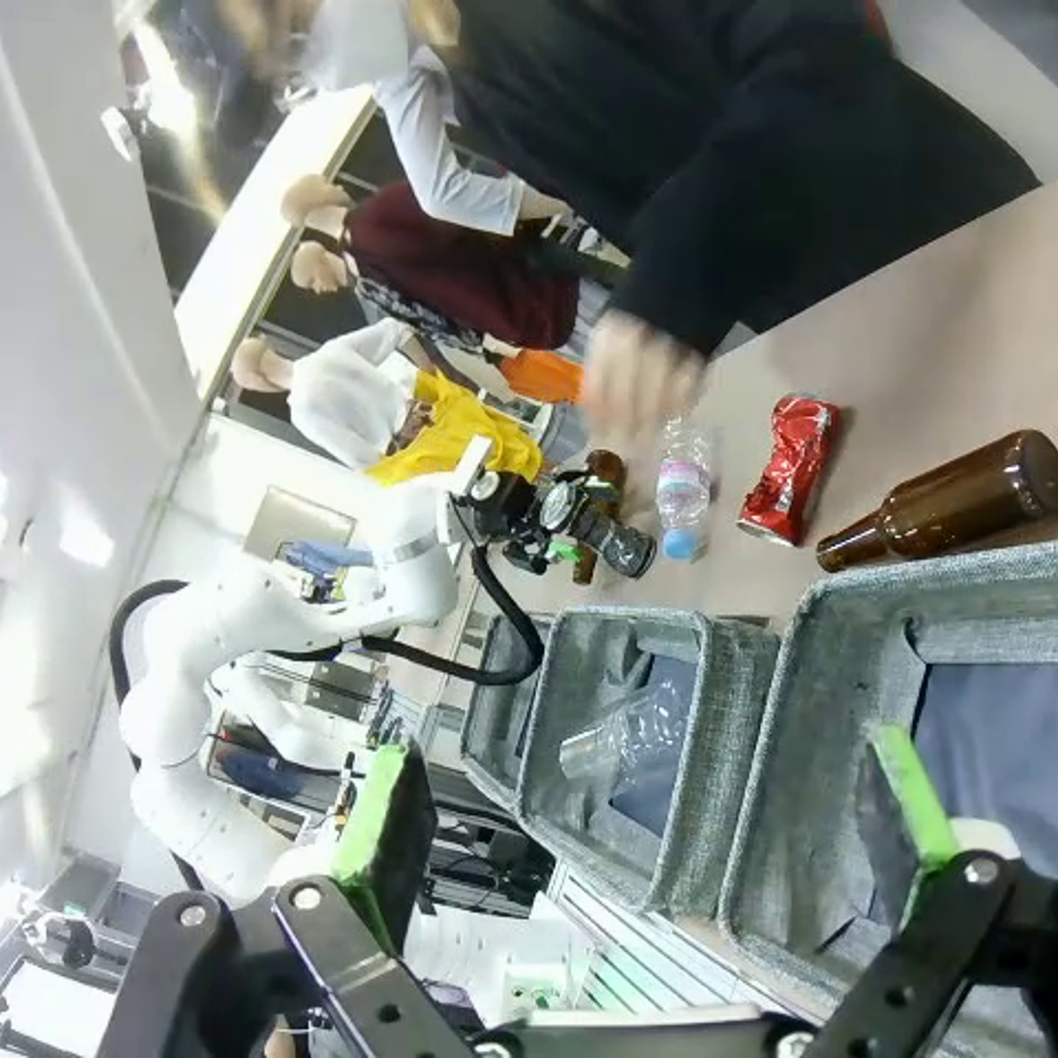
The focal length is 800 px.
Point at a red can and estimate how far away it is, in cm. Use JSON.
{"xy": [803, 419], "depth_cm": 64.2}
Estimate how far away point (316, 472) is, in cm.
589.5
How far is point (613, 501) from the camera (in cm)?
101.2
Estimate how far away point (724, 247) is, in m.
0.51
